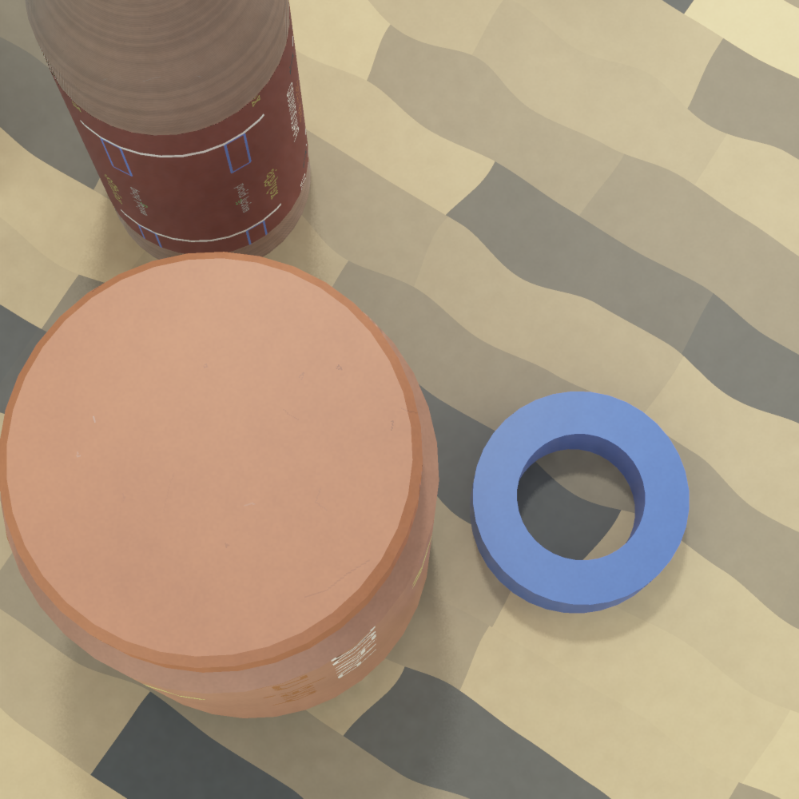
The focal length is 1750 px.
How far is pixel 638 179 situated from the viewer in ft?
1.56

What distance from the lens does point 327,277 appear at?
1.535 feet

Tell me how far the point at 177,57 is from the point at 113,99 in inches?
0.72

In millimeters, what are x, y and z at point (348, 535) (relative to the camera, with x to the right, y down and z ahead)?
(-10, 26, 334)

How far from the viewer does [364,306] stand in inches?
18.35

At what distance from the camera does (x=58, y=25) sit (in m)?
0.35

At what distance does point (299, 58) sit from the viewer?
483 millimetres

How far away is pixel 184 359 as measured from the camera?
34.2cm

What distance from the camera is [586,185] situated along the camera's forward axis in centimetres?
47.4

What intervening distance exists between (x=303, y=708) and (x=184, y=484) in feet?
0.36

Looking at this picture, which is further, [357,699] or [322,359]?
[357,699]

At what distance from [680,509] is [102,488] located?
16.1 cm

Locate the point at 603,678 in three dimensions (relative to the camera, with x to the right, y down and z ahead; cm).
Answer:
(5.2, 7.1, 44.3)

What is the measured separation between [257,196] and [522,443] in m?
0.09

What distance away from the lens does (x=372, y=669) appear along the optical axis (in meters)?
0.44

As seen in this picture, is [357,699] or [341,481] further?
[357,699]

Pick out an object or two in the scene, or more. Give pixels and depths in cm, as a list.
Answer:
- jar (222, 482): 33.6 cm

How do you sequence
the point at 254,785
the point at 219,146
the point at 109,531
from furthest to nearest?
the point at 254,785, the point at 219,146, the point at 109,531
